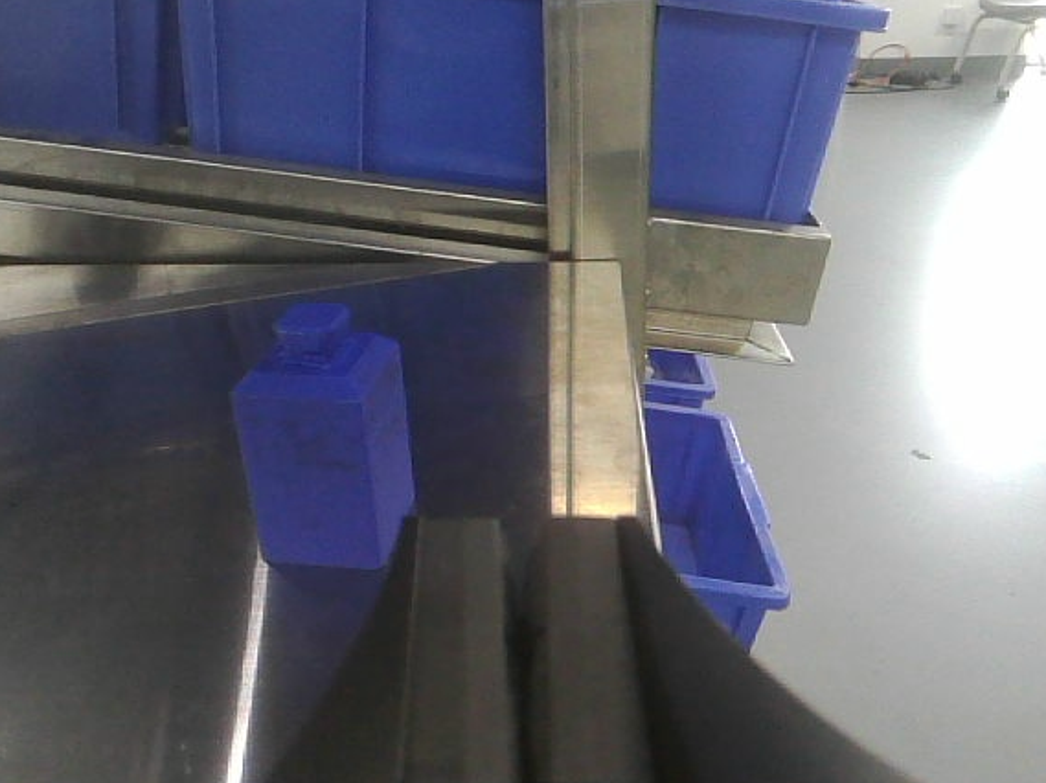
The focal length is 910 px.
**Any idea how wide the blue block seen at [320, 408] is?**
2.2 in

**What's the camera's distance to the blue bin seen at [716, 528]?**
45.8 in

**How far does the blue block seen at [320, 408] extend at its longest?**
3.7 in

